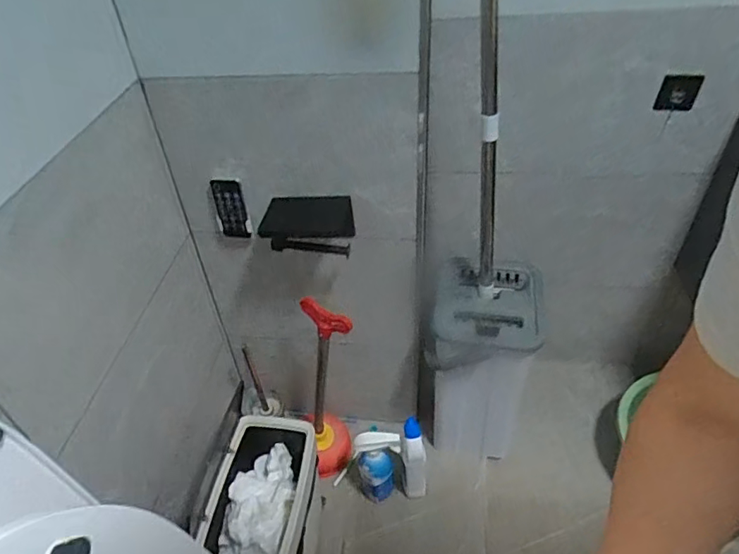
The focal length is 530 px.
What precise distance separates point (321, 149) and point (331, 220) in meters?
0.115

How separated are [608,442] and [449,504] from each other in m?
0.663

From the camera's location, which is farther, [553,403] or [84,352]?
[553,403]

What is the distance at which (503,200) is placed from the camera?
3.533ft

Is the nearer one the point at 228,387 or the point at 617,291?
the point at 228,387

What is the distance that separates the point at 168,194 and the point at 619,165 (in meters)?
0.846

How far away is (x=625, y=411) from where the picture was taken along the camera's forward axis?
4.149 ft

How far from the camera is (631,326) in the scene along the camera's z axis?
4.128ft

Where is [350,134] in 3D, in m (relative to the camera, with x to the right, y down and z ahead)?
(-0.031, -0.224, 0.830)

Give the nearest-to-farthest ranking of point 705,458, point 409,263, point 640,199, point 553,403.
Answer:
point 705,458 → point 409,263 → point 640,199 → point 553,403

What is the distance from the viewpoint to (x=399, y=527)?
3.680 ft

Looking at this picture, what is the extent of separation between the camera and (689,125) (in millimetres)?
1021

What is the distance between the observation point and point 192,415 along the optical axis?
93.6 cm

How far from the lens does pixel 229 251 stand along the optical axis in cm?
97.3

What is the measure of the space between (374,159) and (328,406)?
24.28 inches

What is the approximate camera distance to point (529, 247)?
3.720 feet

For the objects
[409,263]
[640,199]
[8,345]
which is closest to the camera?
[8,345]

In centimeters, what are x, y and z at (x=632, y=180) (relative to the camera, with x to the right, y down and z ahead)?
(51.6, -19.0, 107.6)

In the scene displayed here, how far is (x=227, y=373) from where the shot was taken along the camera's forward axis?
1.058m

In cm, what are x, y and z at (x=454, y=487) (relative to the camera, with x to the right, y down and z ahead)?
(18.5, 46.3, 117.5)

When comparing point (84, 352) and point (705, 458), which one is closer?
point (705, 458)

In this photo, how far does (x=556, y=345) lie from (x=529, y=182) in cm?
41.5

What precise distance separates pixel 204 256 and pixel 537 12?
68.9cm
